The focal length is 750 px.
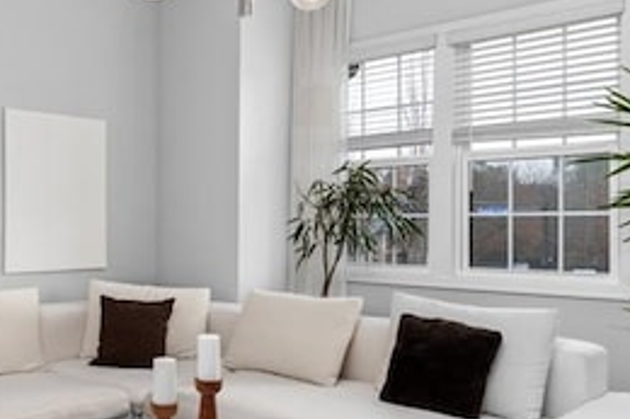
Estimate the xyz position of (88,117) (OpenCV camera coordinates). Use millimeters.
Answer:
(-1456, -588, 4622)

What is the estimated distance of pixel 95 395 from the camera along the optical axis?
3.31 m

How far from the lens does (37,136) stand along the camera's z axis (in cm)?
429

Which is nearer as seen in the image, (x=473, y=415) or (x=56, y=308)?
(x=473, y=415)

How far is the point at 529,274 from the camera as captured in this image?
4326 mm

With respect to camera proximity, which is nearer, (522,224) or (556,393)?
(556,393)

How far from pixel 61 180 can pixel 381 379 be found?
89.9 inches

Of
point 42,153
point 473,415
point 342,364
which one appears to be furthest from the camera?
point 42,153

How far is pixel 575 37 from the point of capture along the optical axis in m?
4.23

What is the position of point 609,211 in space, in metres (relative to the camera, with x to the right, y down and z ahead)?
(1.46, 0.02, 4.09)

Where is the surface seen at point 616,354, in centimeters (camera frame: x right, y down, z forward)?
(146, 73, 395)

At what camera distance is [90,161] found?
15.1ft

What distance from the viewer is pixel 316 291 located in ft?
16.1

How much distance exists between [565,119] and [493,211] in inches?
25.2

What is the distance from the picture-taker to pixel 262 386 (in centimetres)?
340

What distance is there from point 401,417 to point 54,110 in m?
2.80

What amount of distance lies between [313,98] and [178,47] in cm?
98

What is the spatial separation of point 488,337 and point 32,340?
88.9 inches

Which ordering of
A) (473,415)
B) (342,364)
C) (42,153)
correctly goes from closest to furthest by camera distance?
(473,415)
(342,364)
(42,153)

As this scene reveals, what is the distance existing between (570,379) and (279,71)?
9.13 ft

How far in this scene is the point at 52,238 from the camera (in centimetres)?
436

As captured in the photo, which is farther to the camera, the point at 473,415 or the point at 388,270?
the point at 388,270

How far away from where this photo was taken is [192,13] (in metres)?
4.92
